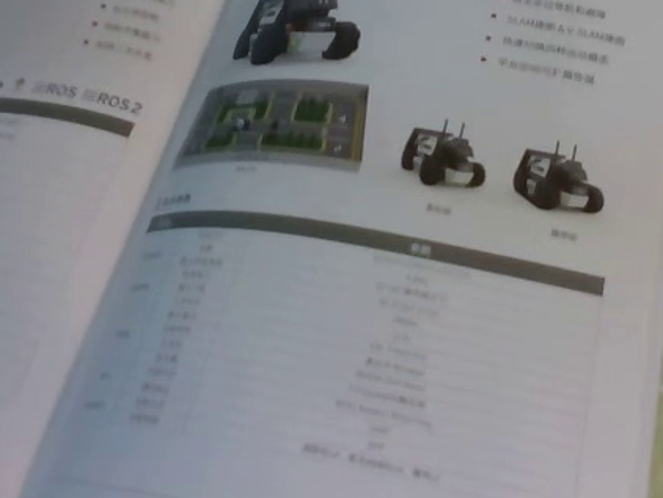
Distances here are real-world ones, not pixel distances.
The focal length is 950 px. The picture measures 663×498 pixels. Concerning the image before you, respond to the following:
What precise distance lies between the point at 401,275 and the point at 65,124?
0.542ft

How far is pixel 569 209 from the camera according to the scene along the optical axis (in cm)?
33.5

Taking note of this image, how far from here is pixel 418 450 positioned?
0.999 feet

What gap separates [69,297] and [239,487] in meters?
0.108

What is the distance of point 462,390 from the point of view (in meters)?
0.312

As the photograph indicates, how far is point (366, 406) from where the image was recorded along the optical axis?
1.026 feet

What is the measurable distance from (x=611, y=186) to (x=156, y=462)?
0.184 m

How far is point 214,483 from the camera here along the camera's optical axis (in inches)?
12.32

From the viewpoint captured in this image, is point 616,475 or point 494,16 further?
point 494,16

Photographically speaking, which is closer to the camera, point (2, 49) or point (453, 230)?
point (453, 230)

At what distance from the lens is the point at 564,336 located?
0.315 m

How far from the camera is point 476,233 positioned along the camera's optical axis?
0.335 meters

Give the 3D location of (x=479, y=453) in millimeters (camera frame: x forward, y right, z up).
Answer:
(302, 47, -65)

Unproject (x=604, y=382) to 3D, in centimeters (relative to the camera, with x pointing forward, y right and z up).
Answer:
(30.6, 8.8, -4.3)

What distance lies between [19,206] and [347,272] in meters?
0.144

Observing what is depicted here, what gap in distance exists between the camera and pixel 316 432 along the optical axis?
31.2 centimetres

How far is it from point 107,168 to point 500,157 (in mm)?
158

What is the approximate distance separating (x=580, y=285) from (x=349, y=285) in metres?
0.080

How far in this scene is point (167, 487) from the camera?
0.318 meters

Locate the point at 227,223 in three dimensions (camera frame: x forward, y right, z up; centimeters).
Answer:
(35.7, -3.9, 0.9)
